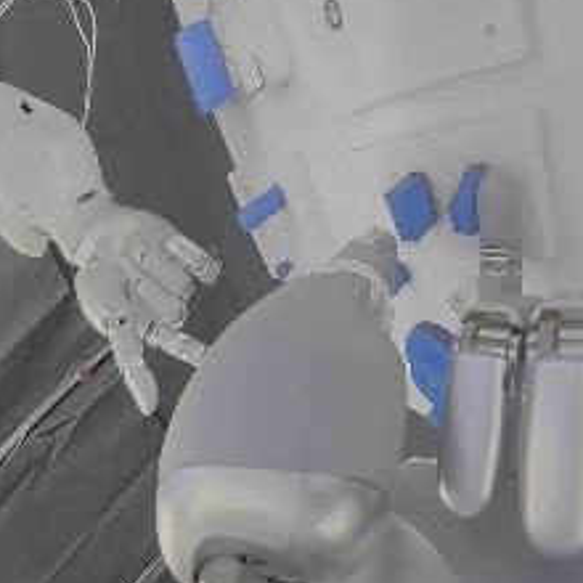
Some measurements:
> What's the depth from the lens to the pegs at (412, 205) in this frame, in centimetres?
The pegs at (412, 205) sit about 15.0 centimeters away.
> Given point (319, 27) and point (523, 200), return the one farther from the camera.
Probably point (319, 27).
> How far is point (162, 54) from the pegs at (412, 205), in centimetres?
Looks like 47.6 centimeters.
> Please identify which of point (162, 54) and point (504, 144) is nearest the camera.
It's point (504, 144).
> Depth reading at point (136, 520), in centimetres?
Close to 114.3 centimeters.
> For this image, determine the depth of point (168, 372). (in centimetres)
I'd estimate 114.8 centimeters.
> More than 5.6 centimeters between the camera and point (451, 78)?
Yes
